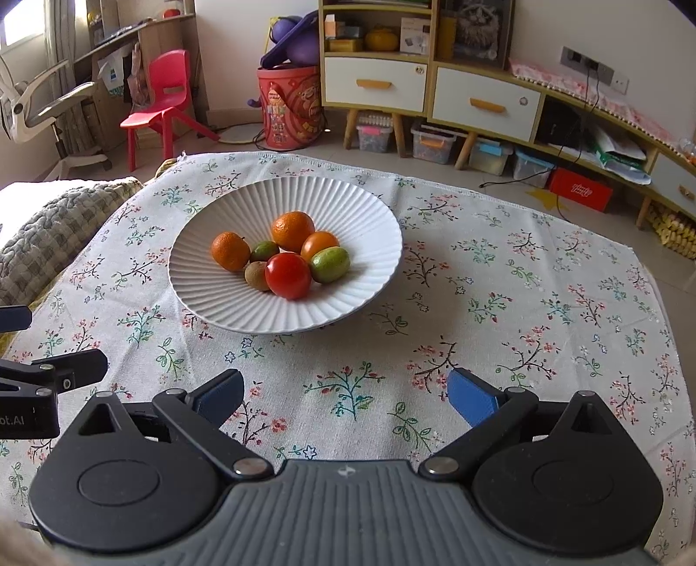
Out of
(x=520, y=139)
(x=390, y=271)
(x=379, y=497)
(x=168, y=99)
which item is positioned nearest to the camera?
(x=379, y=497)

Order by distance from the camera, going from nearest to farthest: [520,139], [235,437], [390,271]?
[235,437], [390,271], [520,139]

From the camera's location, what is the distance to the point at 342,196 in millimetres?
328

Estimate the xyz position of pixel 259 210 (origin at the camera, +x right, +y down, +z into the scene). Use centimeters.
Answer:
(-9.2, -9.1, 33.0)

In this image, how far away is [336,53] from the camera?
884mm

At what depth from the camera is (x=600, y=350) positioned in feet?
0.806

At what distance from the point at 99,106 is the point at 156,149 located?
0.639m

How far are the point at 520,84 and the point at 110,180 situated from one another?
1764mm

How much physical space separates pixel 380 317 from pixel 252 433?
138 mm

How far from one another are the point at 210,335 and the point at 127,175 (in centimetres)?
142.4

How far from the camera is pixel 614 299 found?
0.952ft

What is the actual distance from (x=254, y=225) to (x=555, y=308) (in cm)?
32.3

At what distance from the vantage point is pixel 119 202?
1.358 feet

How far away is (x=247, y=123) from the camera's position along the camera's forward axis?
4.680 ft

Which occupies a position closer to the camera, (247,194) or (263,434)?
(263,434)

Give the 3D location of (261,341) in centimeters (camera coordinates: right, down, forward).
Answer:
(-6.8, 3.7, 25.3)

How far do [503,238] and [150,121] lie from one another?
129.8 centimetres

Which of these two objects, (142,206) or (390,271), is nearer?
(390,271)

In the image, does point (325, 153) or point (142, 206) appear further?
point (325, 153)

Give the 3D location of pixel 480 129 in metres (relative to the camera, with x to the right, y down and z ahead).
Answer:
(0.468, -0.577, 0.949)

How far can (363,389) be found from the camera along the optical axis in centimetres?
22.5

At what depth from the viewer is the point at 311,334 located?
256 mm

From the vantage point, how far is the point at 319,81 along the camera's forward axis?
1056mm
